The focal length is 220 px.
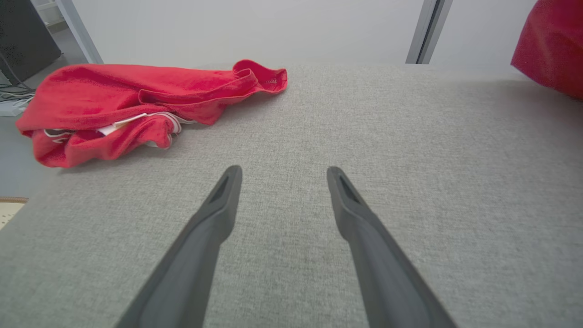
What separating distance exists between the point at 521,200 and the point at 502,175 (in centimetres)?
2.2

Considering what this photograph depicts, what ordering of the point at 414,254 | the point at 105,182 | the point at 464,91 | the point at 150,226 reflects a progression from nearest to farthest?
the point at 414,254
the point at 150,226
the point at 105,182
the point at 464,91

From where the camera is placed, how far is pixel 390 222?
0.477 feet

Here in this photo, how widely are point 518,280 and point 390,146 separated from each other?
117 millimetres

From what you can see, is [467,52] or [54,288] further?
[467,52]

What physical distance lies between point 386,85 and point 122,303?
1.045ft

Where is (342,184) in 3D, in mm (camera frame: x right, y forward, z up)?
(21, 91, -11)

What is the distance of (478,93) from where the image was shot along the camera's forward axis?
252 mm

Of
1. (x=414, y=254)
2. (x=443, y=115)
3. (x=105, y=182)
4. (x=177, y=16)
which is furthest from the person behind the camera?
(x=177, y=16)

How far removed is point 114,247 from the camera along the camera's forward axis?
0.148m

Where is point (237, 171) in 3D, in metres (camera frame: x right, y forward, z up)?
(-0.023, 0.097, -0.007)

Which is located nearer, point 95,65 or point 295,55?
point 95,65

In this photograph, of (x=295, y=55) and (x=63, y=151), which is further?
(x=295, y=55)

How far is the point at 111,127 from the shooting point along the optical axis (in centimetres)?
19.5

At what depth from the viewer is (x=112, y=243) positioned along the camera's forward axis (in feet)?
0.491

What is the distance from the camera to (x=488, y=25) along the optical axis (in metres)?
0.514

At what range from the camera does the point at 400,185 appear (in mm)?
164

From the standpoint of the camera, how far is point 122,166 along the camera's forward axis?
202mm

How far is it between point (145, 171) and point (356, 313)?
19.5 cm

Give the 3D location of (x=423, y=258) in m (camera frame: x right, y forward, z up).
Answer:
(0.079, 0.129, -0.061)

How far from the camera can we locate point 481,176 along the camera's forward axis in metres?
0.164

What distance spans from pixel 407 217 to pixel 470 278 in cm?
4.5

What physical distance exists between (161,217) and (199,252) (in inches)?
4.64
